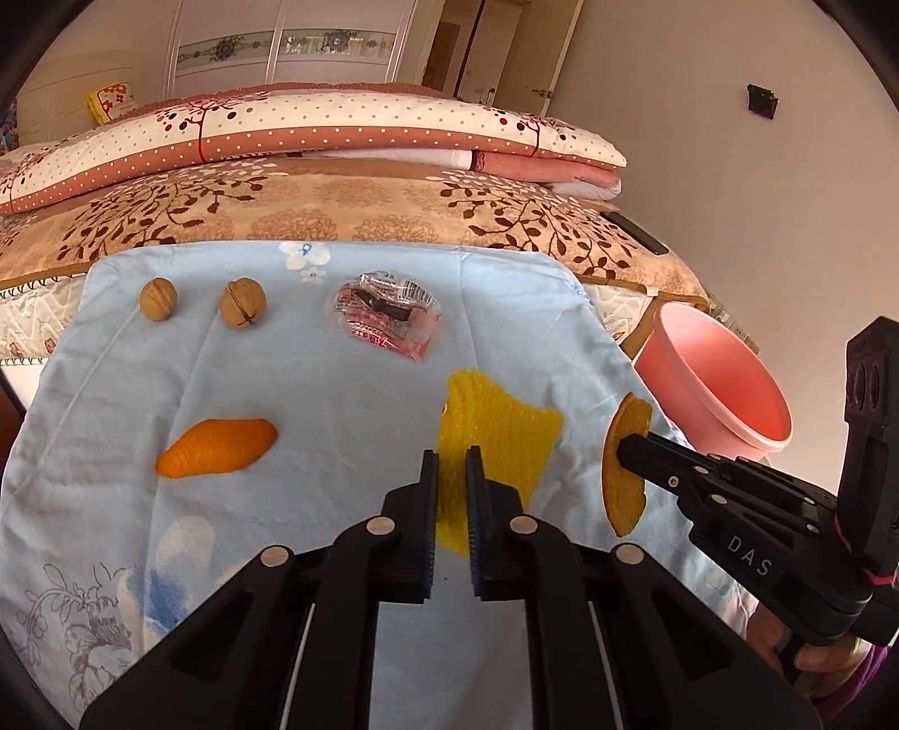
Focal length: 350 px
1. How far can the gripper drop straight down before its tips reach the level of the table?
About 4.8 cm.
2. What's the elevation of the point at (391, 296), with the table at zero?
About 2.2 cm.
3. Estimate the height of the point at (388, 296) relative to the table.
About 2.2 cm.
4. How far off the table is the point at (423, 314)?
About 1.7 cm.
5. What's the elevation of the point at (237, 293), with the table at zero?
About 2.9 cm.
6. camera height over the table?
About 16.2 cm.
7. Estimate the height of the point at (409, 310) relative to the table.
About 1.8 cm.
